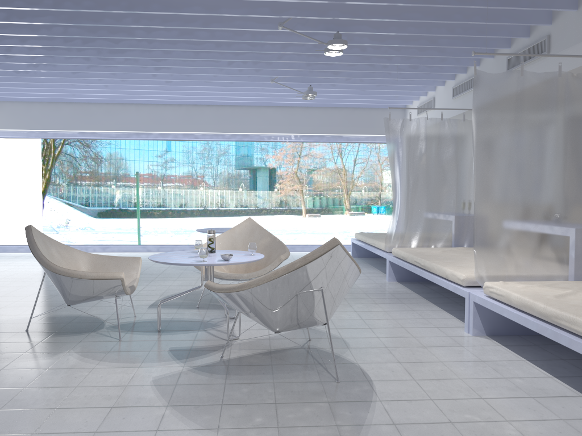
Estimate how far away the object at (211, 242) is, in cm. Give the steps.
Edge pixels: (211, 228), (211, 253)
Physical size ≈ 18.0 cm
Apparent size = 253 - 228 = 25 px
Focal length ≈ 500 px
Distance = focal length × physical size / apparent size = 500 × 18.0 / 25 = 360.0 cm
